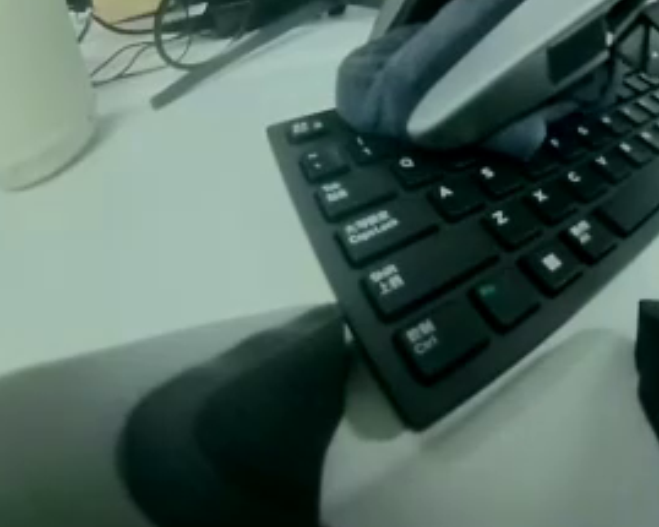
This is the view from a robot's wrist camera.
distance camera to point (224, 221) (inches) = 6.7
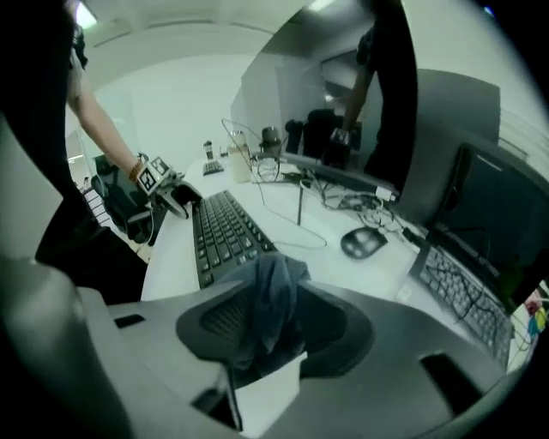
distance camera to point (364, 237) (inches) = 7.8
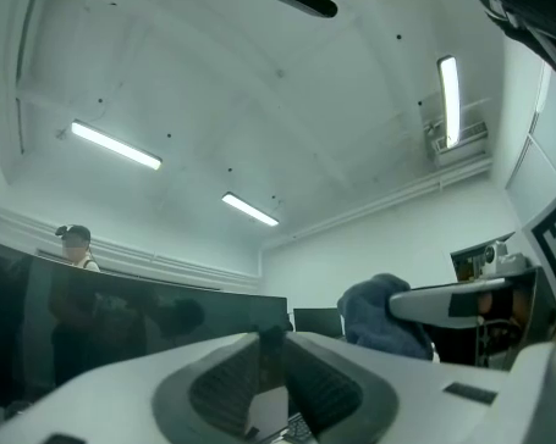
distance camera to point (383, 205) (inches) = 130.2
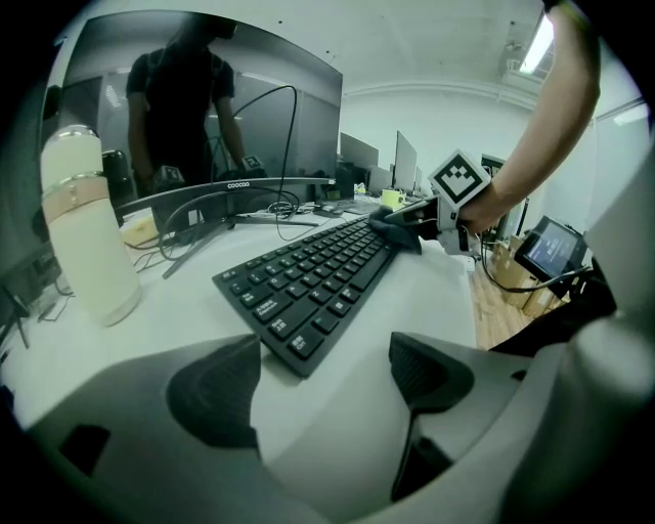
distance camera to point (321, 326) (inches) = 4.4
